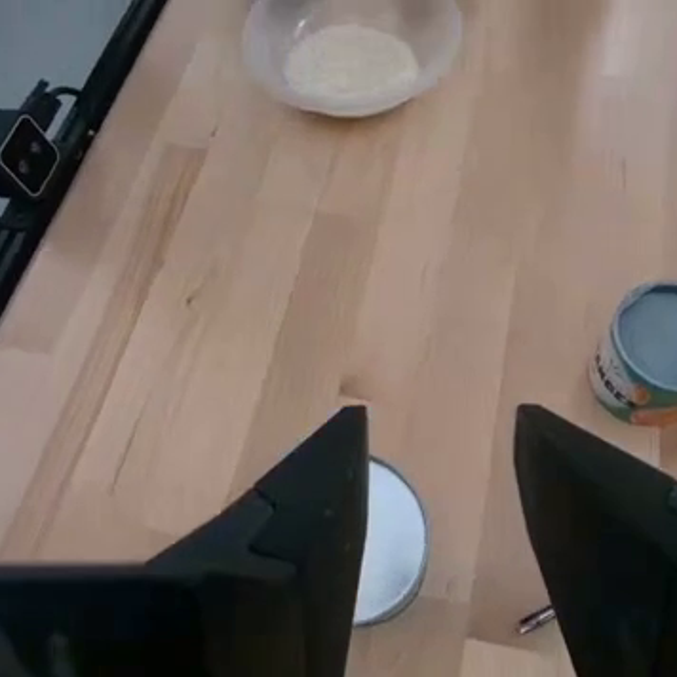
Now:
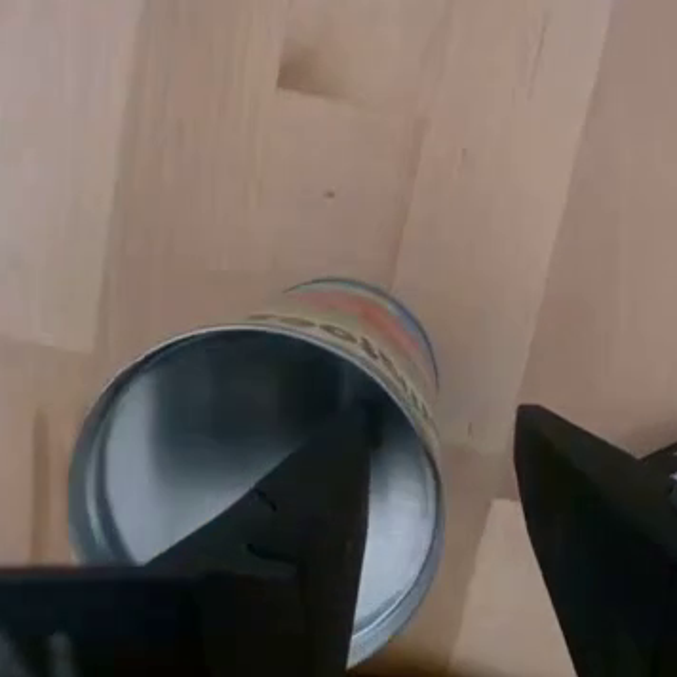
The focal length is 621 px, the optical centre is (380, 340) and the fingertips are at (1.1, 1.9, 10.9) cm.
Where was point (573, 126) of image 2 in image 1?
[491, 410]
